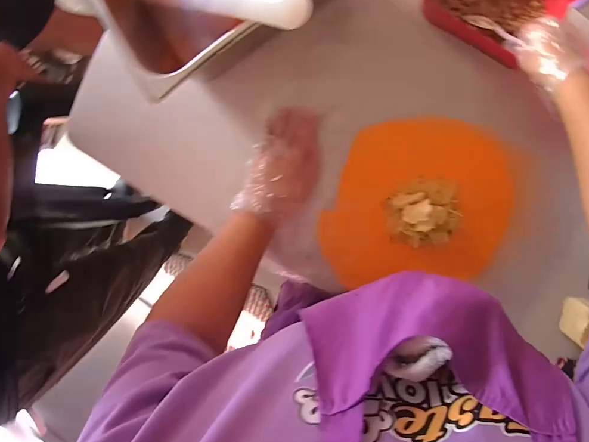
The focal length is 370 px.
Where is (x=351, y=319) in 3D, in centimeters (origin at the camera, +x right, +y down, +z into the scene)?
(4.2, 7.4, 26.4)

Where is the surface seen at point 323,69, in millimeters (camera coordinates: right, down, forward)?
(36, -206, 467)

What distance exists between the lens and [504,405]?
17.1cm

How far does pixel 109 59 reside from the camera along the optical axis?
501 millimetres

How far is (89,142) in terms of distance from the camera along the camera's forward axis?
541 millimetres

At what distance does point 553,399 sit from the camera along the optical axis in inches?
6.56

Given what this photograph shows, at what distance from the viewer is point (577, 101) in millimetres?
265

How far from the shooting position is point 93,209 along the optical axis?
2.893ft

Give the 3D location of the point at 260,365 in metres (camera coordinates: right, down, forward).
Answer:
(-0.025, 0.098, 0.235)

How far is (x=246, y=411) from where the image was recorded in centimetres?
19.9

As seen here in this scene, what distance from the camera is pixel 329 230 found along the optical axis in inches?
19.66

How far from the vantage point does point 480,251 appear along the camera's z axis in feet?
1.59
